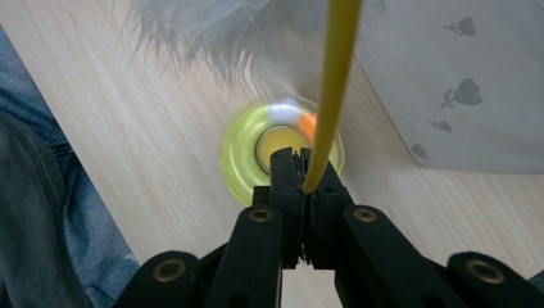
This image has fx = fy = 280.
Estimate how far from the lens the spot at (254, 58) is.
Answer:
Roughly 28.8 cm.
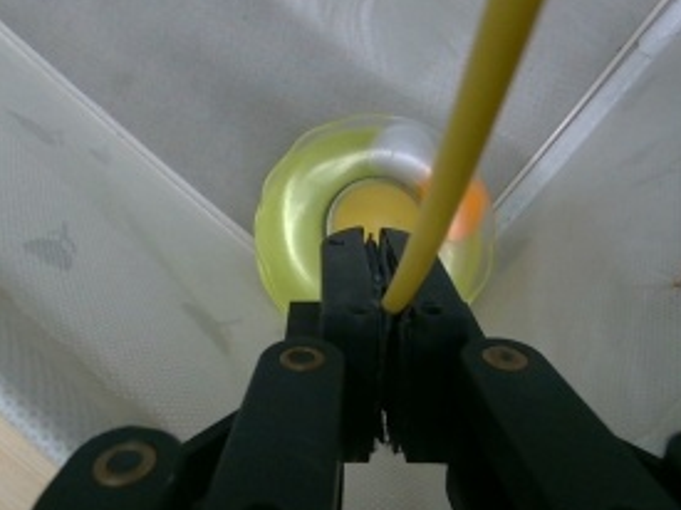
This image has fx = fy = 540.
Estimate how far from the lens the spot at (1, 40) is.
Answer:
Roughly 24.2 cm.
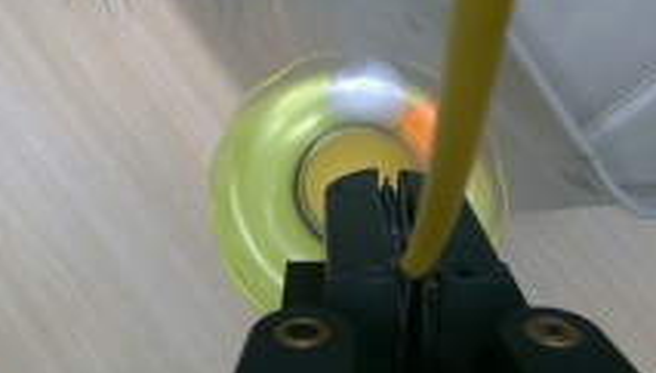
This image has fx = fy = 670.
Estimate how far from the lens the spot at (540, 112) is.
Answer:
Roughly 23.7 cm.
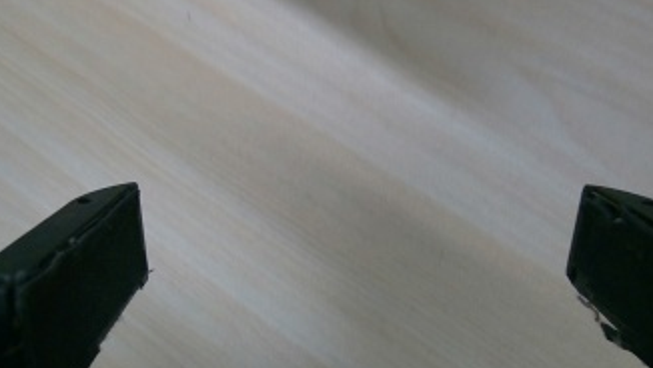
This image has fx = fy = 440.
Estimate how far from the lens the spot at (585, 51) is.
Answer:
Roughly 18.6 cm.
